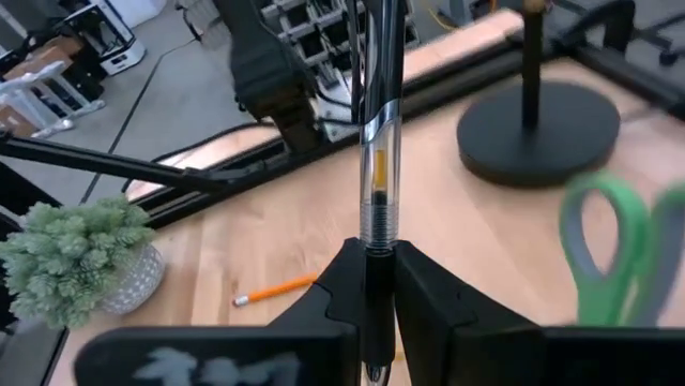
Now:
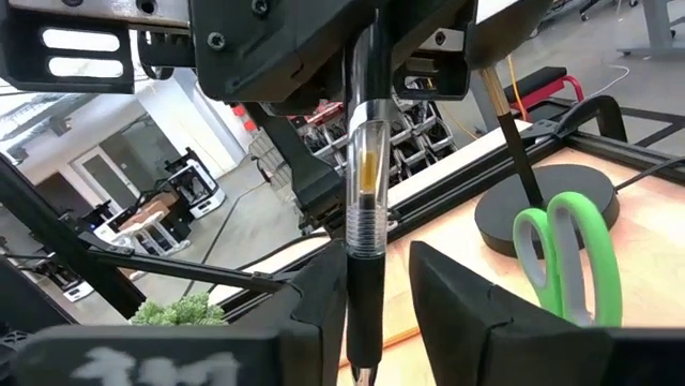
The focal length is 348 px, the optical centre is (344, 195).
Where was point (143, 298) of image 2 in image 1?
[35, 191]
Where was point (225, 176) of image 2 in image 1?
[143, 25]
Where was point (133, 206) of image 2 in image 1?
[20, 49]
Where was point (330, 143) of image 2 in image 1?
[275, 2]
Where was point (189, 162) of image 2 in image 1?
[93, 0]
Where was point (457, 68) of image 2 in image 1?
moved
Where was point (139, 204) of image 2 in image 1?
[29, 47]
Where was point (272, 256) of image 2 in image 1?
[207, 145]
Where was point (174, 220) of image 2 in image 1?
[81, 74]
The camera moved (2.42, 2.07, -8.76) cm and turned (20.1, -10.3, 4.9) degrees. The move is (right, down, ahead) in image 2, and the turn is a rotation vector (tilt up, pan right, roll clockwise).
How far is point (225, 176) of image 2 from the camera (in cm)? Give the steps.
Match in image 1: (143, 25)
Lens distortion: small
With the camera's turn undone = (143, 25) rotated by (-20.1, 10.3, -4.9) degrees = (226, 178)
Disparity in y = 178 - 176 = 2 px, too small to triangulate
Depth ≈ 539.3 cm
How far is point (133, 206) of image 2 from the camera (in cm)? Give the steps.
Match in image 1: (20, 49)
Lens distortion: small
With the camera's turn undone = (20, 49) rotated by (-20.1, 10.3, -4.9) degrees = (131, 209)
Disparity in y = 209 - 206 = 3 px, too small to triangulate
Depth ≈ 483.6 cm
